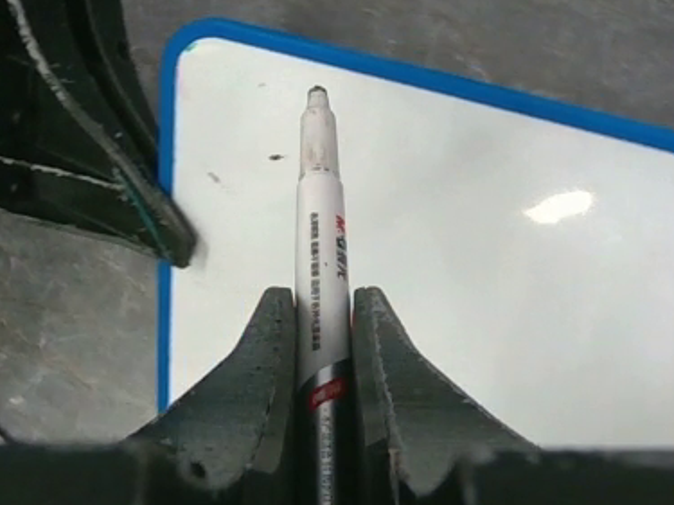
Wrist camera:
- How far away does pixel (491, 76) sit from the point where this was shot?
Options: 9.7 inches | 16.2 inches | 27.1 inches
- 16.2 inches
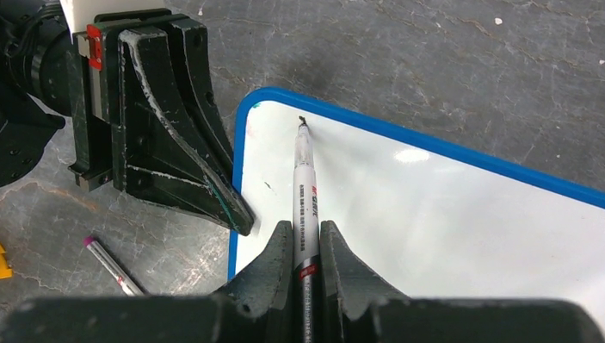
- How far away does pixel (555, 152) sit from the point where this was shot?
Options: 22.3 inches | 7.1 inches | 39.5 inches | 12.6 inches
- 12.6 inches
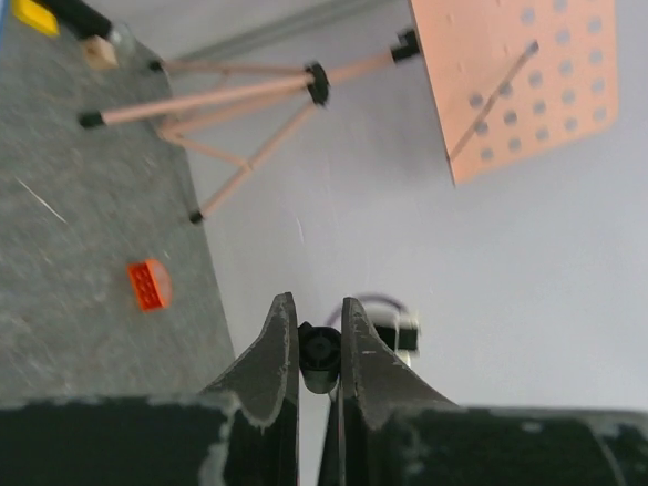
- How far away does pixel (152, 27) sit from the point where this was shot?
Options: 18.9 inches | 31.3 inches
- 31.3 inches
